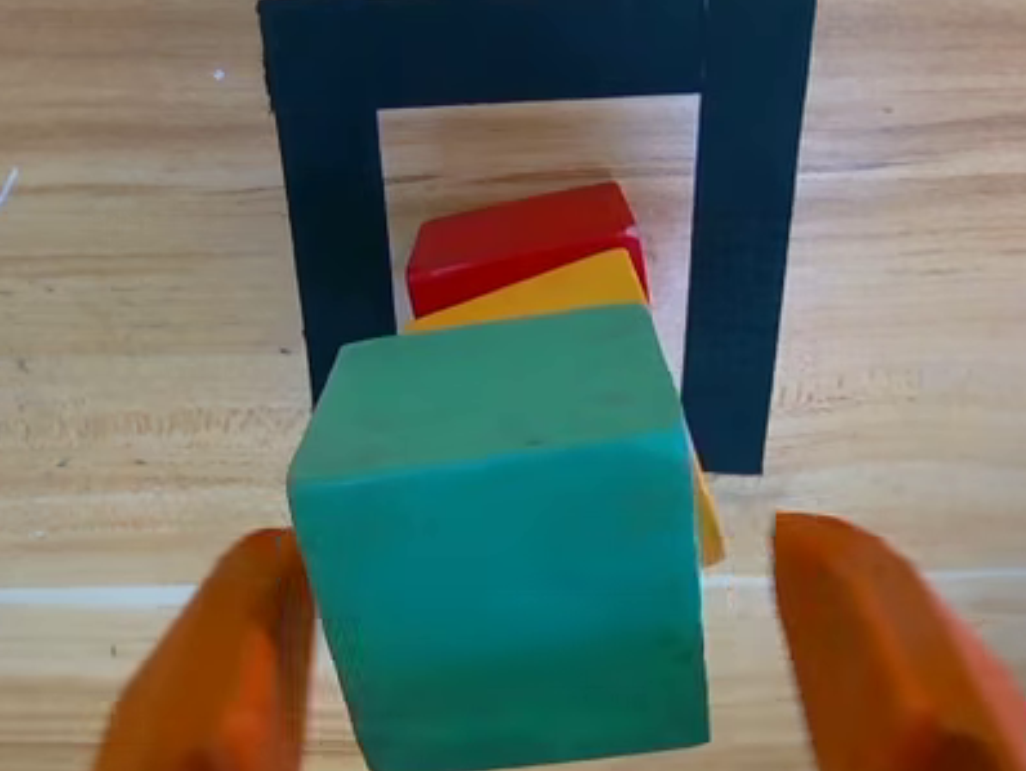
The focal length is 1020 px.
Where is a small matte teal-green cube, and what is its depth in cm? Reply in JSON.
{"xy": [503, 537], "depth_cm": 10.9}
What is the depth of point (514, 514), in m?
0.108
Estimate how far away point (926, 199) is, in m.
0.202
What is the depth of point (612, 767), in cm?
27.9
